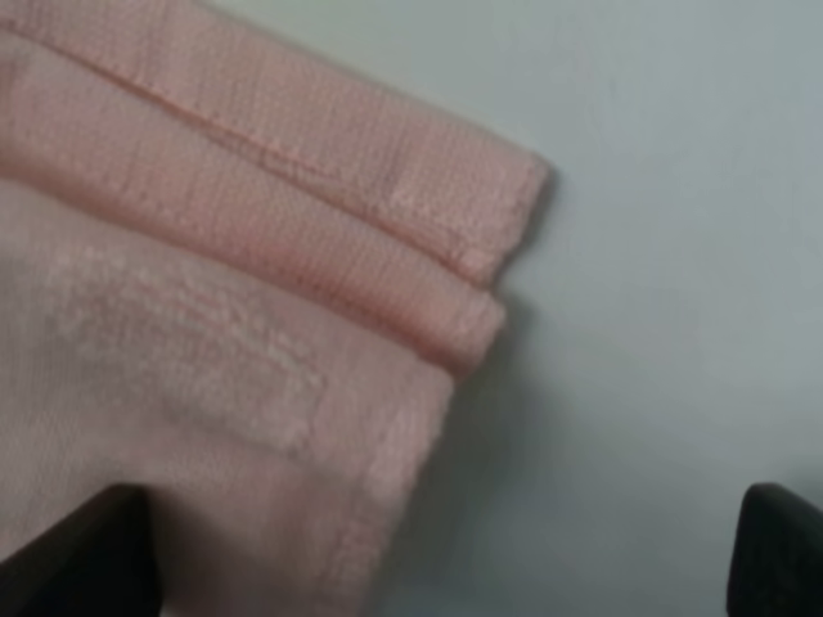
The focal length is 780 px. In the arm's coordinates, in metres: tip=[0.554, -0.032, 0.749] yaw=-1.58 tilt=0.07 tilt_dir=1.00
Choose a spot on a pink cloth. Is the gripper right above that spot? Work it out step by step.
Pink cloth: at (255, 244)
Going straight down, the gripper lands at: (431, 455)
Error right in the picture ≈ -0.027 m
Error up in the picture ≈ 0.039 m
Picture right, in the arm's axes = (cos(yaw), sin(yaw)) = (cos(-1.58), sin(-1.58)) = (-0.009, -1.000)
Picture up, in the arm's axes = (-sin(yaw), cos(yaw)) = (1.000, -0.009)
Move = error right × picture right + error up × picture up = -0.027 × (-0.009, -1.000) + 0.039 × (1.000, -0.009) = (0.039, 0.027) m
Goal = tip + move = (0.554, -0.032) + (0.039, 0.027) = (0.593, -0.005) m
Length of the move = √(0.039² + 0.027²) = 0.047 m
Lined up (within 0.02 m)? 0.047 ≥ 0.02, so no
